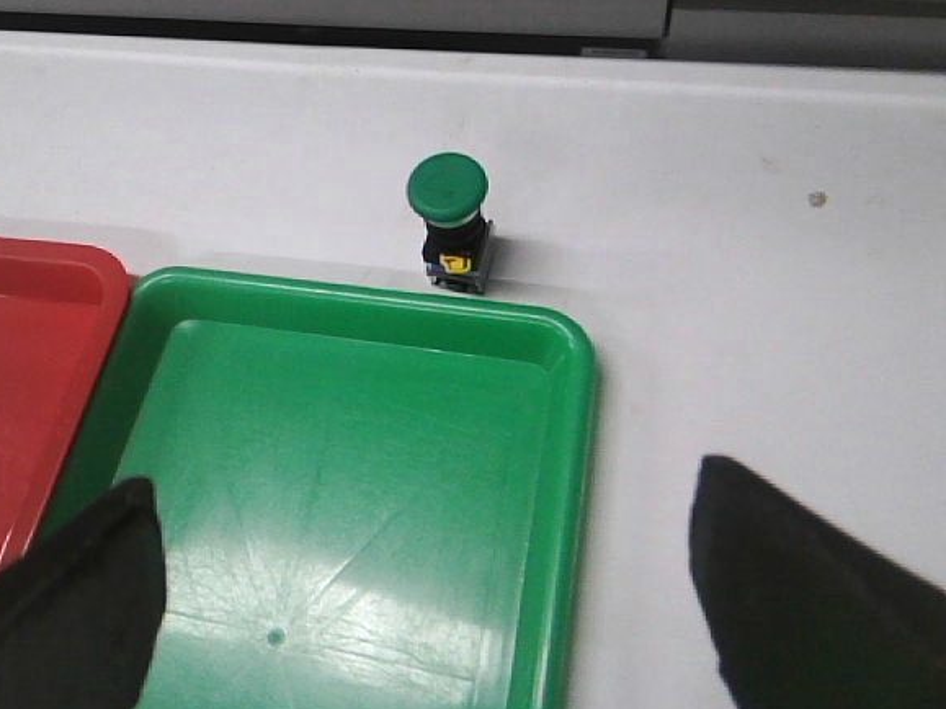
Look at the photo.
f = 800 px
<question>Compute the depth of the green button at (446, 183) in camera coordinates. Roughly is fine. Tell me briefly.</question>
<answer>Roughly 373 mm.</answer>
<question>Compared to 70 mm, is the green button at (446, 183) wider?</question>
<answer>no</answer>
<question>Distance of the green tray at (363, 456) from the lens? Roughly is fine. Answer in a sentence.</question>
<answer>It's about 396 mm away.</answer>
